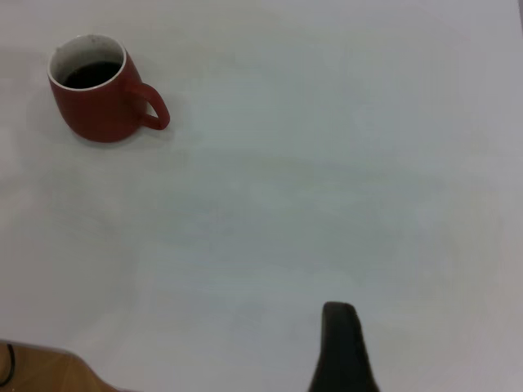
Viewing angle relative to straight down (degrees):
30
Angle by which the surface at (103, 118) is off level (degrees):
89
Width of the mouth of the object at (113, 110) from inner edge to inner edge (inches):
3.3
